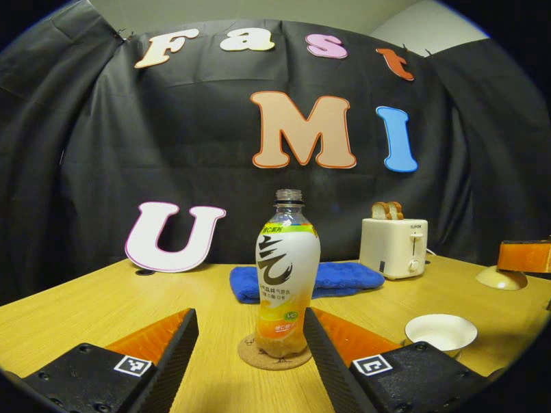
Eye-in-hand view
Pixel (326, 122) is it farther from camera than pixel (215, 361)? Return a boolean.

True

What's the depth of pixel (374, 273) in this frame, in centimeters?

41.8 centimetres

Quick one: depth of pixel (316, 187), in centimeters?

69.1 centimetres

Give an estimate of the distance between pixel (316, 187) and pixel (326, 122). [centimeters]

26.5 centimetres

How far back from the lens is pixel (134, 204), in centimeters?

59.9 centimetres

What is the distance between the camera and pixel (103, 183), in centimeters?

55.6 centimetres

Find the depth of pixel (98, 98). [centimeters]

53.3 centimetres

